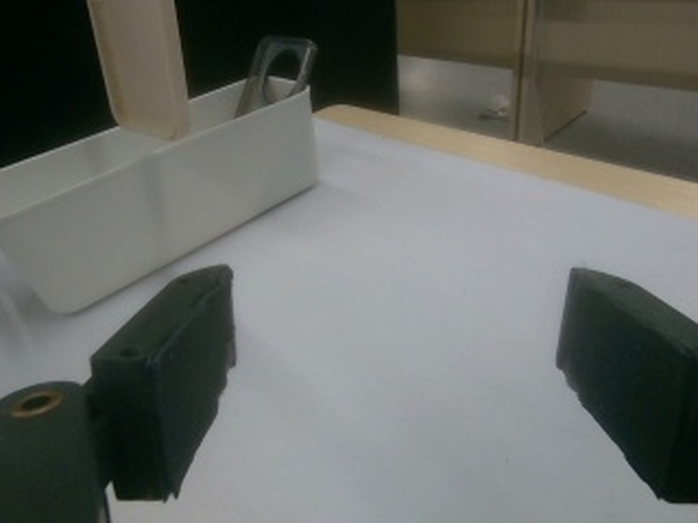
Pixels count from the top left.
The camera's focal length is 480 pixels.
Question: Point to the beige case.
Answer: (142, 66)

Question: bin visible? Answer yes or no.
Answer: yes

